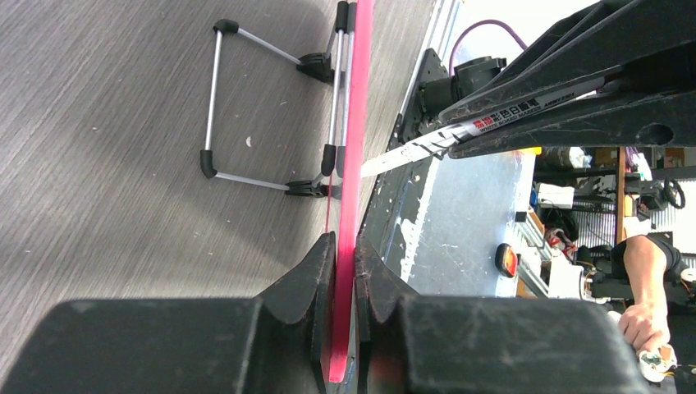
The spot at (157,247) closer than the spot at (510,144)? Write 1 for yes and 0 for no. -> 0
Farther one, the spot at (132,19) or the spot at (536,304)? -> I'd go with the spot at (132,19).
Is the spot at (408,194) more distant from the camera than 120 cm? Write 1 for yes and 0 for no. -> 0
